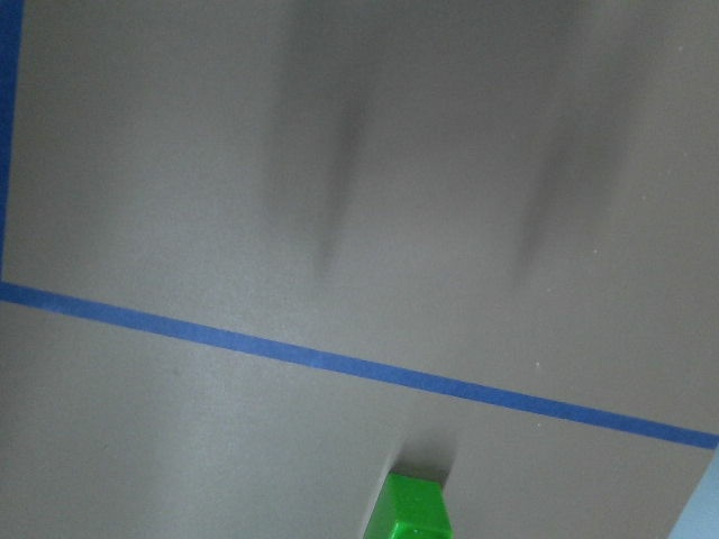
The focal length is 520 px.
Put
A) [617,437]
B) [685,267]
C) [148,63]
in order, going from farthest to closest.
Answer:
[617,437] → [685,267] → [148,63]

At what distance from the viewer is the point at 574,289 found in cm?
26.4

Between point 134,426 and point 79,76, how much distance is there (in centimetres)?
17.3

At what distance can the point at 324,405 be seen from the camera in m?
0.277

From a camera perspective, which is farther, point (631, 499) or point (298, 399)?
point (631, 499)

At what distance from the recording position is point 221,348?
263mm

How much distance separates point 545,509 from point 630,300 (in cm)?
13.5

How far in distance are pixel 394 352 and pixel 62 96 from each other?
193mm

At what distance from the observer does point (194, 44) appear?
219 millimetres

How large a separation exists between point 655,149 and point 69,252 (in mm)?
280

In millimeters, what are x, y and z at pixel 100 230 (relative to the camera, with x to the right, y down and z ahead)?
(-121, -17, 241)

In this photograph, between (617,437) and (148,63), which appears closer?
(148,63)

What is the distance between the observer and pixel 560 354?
27.6cm

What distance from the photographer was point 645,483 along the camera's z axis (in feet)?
1.002

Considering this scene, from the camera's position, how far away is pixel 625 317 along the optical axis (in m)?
0.271

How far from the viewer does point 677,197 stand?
252mm

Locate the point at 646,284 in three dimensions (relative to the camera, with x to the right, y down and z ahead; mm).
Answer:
(146, 9, 266)

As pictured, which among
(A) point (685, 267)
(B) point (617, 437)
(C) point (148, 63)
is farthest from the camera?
(B) point (617, 437)

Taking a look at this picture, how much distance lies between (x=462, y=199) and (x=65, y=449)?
0.802 feet

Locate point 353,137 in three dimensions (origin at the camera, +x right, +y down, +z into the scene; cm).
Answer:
(-0.3, -5.9, 23.5)

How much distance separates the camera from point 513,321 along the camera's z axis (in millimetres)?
268

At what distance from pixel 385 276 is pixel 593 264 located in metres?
0.105

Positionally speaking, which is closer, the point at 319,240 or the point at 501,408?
the point at 319,240
